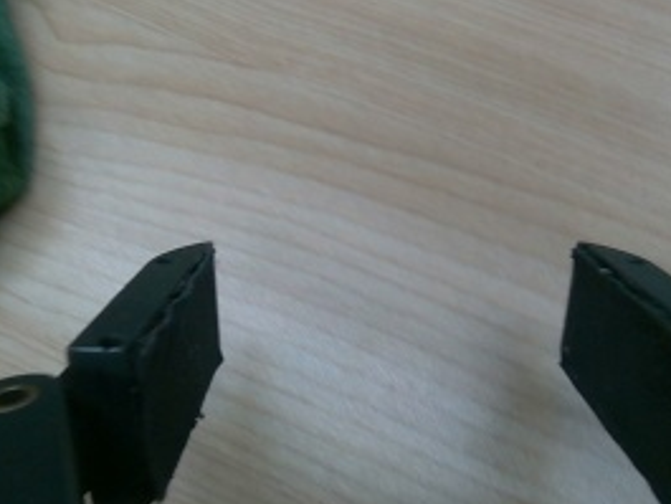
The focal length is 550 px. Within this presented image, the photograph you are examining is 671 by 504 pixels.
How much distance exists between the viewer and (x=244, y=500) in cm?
10.8

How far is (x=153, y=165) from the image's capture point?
0.463 feet

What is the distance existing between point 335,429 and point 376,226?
4.8 centimetres

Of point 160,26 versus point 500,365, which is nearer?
point 500,365

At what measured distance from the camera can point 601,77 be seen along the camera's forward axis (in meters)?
0.15

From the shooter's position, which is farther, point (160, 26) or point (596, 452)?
point (160, 26)

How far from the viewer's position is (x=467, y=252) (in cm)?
12.9

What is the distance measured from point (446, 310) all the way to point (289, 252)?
3.9 centimetres

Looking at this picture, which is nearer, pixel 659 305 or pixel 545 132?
pixel 659 305

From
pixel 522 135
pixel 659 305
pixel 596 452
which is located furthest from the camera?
pixel 522 135

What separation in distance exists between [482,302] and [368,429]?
0.124 ft

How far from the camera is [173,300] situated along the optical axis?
7.7 centimetres

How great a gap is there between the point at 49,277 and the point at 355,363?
0.243ft

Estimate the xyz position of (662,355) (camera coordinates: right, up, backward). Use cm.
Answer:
(4.2, -1.3, -7.0)

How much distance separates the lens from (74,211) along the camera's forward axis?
5.37 inches

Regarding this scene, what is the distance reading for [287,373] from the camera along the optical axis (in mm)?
119

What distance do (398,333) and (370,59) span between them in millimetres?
79

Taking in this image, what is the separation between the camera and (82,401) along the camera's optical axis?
6.6 centimetres

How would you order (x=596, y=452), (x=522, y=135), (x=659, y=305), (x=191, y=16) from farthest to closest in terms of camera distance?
(x=191, y=16)
(x=522, y=135)
(x=596, y=452)
(x=659, y=305)

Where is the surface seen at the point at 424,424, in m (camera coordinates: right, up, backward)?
(0.018, -0.035, -0.113)

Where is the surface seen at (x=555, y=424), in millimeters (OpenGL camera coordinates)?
(45, -35, -113)

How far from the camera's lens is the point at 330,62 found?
154 mm

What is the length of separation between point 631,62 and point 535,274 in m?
0.07
